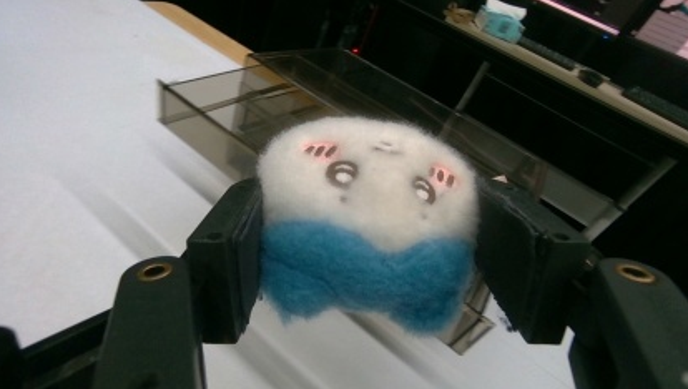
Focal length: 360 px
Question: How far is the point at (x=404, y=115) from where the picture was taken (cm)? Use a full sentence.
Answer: The image puts the point at (x=404, y=115) at a depth of 34.8cm.

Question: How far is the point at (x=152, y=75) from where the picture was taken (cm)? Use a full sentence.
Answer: The image puts the point at (x=152, y=75) at a depth of 40.2cm.

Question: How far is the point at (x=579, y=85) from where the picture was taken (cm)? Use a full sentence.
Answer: The image puts the point at (x=579, y=85) at a depth of 102.0cm.

